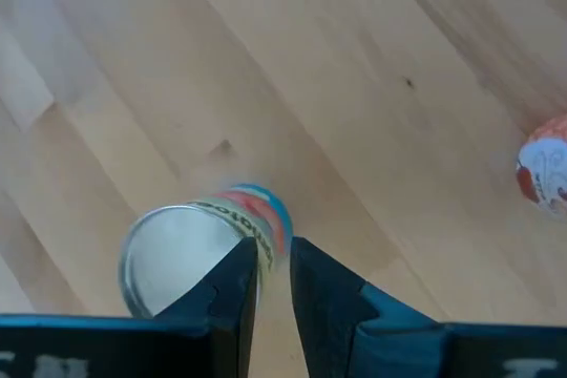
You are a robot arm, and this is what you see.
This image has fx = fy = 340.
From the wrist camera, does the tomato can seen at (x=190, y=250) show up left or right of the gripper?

left

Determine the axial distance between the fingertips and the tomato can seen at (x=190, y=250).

1.3 in

